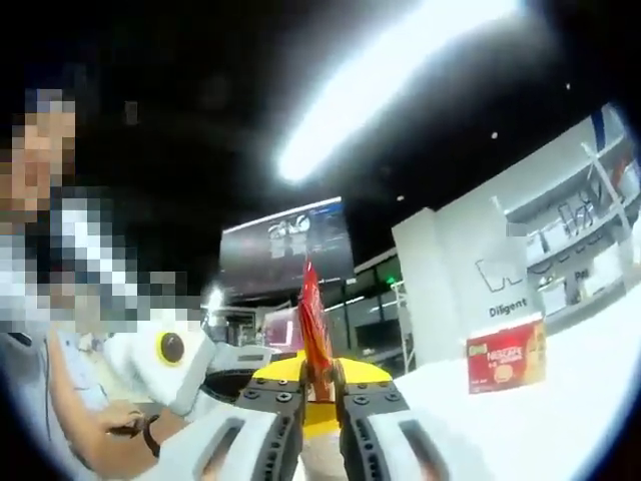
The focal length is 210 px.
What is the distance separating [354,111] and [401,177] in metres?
1.199

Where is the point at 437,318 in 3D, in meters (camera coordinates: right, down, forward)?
(1.457, 0.768, 2.338)

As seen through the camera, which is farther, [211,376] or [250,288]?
[250,288]

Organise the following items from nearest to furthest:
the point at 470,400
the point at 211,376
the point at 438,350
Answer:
the point at 211,376 < the point at 470,400 < the point at 438,350

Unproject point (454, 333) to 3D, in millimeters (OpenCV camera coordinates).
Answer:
(1609, 923, 2112)

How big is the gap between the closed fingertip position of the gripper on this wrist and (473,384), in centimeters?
56.7

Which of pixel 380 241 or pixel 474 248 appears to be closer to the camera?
pixel 474 248

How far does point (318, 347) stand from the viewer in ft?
0.319

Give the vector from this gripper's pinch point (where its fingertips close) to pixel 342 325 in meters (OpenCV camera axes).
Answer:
(0.419, 1.439, 4.396)

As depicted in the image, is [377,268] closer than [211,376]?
No

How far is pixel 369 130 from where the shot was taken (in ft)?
5.758

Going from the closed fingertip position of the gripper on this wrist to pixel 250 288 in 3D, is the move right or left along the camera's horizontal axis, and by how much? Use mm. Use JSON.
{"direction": "left", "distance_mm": 301}

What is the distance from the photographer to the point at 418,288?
8.722 feet

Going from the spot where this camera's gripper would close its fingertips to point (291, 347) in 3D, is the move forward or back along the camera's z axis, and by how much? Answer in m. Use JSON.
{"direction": "forward", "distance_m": 0.599}

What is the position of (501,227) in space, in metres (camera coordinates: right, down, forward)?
(2.243, -0.375, 1.937)

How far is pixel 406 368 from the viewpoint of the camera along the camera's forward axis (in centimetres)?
225.5

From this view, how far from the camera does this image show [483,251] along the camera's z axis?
2136 mm

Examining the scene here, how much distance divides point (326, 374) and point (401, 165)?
2.484 metres

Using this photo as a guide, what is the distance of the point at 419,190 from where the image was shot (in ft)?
8.108

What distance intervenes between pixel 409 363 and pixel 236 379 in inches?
108.96

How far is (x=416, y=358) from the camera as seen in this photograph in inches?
95.80

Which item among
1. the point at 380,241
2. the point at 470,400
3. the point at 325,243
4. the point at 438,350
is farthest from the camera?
the point at 380,241

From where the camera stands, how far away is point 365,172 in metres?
2.252

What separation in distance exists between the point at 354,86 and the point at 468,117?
1299 mm

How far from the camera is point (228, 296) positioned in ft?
2.755

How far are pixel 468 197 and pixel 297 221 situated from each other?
270.5cm

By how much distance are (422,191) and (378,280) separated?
2.010 metres
